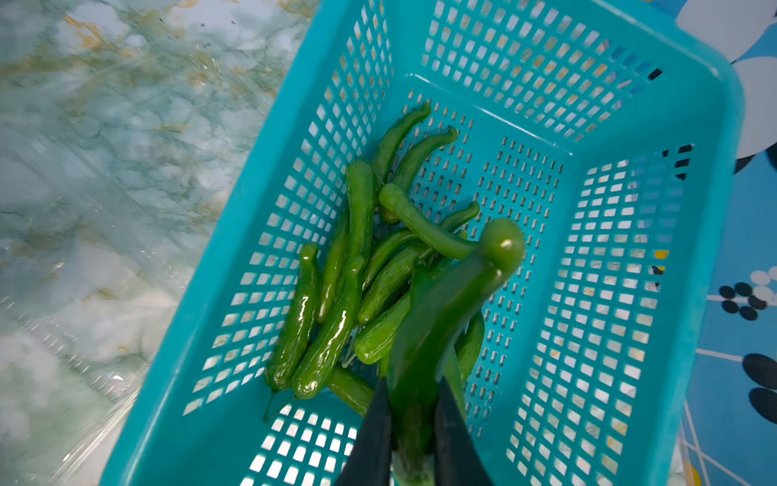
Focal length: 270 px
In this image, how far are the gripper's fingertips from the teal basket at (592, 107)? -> I estimate 259 millimeters.
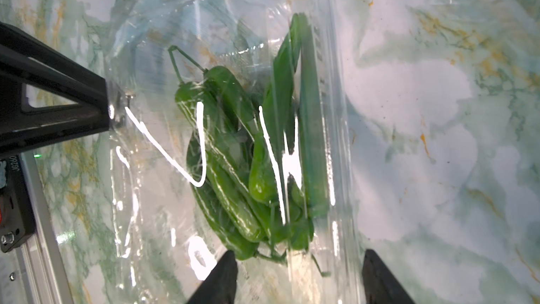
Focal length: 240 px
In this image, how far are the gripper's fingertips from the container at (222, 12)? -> I estimate 167 millimeters.
